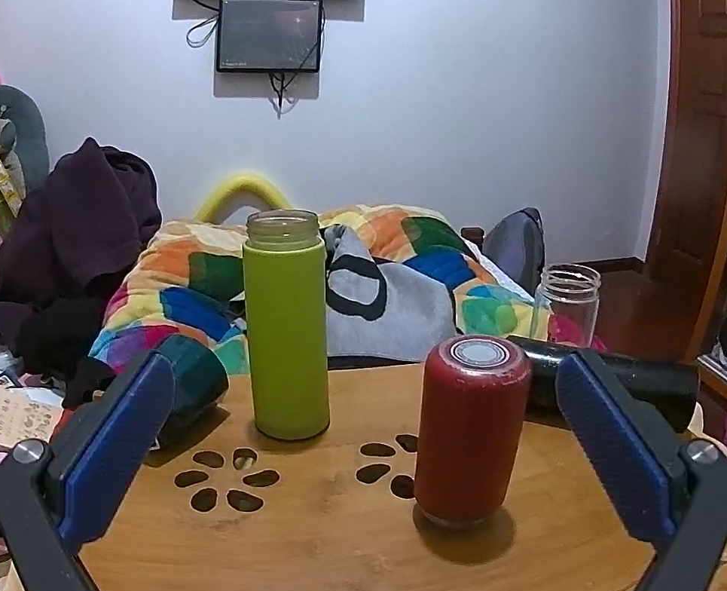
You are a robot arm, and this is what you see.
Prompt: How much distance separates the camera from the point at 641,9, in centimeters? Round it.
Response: That's 182cm.

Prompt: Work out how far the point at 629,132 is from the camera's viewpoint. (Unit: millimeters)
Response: The depth is 2109mm.

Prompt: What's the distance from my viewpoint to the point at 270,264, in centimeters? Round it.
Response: Estimated at 32cm.

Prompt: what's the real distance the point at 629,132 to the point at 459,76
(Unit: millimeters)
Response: That's roughly 1093mm.

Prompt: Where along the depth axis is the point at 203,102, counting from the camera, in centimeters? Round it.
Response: 163cm, roughly.

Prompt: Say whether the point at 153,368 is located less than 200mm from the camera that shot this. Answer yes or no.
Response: yes

